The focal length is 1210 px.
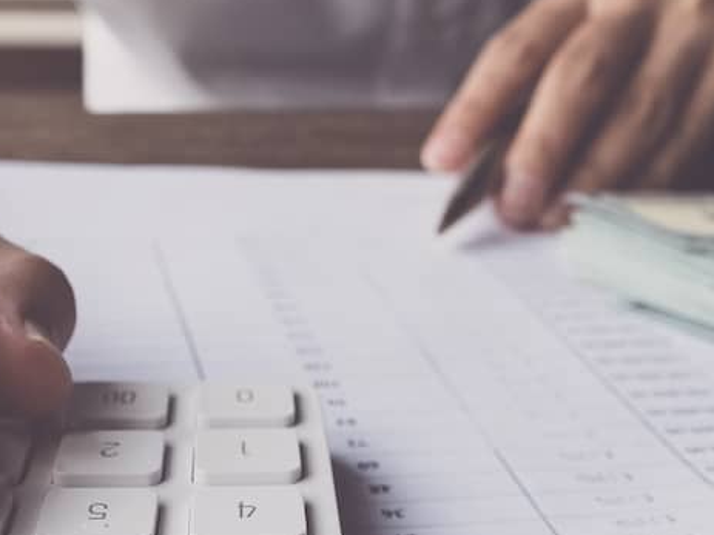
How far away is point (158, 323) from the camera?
1.22 ft

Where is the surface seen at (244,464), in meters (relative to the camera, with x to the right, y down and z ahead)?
(-0.02, 0.04, 0.25)

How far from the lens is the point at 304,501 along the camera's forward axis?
23cm

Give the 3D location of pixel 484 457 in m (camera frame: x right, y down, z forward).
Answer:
(0.03, 0.05, 0.29)

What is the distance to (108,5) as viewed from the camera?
884 millimetres

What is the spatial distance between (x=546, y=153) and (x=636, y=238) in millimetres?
109

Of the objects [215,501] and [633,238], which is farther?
[633,238]

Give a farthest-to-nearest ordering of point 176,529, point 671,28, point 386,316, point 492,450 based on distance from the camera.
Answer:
point 671,28, point 386,316, point 492,450, point 176,529

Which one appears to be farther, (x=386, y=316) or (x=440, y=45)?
(x=440, y=45)

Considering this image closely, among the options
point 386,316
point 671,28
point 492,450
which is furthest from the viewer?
point 671,28

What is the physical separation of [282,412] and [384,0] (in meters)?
0.65

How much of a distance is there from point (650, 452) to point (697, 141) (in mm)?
305

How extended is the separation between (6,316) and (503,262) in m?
0.24

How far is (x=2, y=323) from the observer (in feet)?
0.85

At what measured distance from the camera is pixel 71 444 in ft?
0.83

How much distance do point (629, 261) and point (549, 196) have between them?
0.11 meters

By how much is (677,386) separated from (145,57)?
64cm

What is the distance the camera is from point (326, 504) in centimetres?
23

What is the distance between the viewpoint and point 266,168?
0.55 meters

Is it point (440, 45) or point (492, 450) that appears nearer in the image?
point (492, 450)

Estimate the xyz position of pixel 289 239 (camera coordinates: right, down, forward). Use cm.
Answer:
(-3, -1, 47)

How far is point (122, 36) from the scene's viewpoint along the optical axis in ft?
2.95

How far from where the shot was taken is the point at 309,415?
27cm
